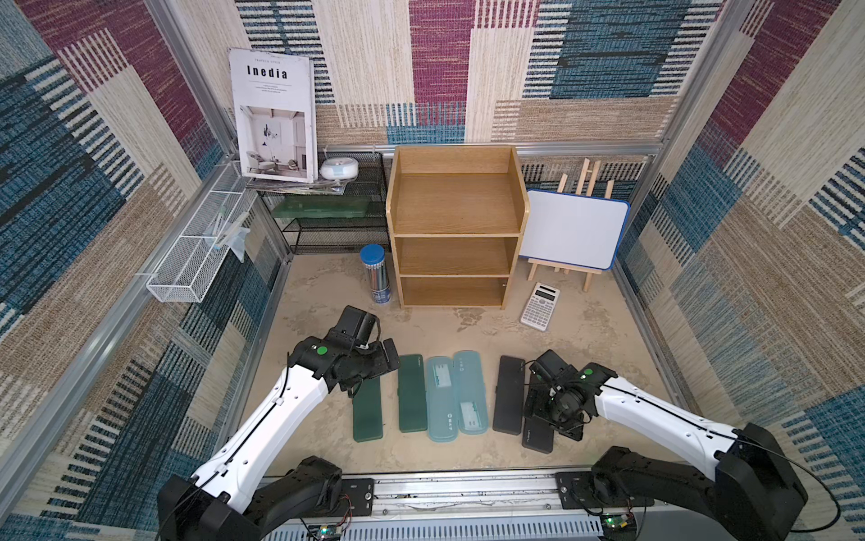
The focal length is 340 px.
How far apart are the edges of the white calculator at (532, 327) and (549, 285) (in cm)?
16.3
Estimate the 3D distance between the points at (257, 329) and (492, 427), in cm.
77.6
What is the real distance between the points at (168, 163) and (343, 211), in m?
0.389
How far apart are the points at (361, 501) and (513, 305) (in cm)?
65.9
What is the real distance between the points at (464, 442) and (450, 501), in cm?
12.5
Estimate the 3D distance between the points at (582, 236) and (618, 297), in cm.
26.1
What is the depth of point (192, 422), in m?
0.793
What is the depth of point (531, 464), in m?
0.795
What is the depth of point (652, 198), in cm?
104.8
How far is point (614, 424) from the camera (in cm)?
85.2
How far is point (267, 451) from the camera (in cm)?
43.5
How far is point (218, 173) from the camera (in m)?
0.875
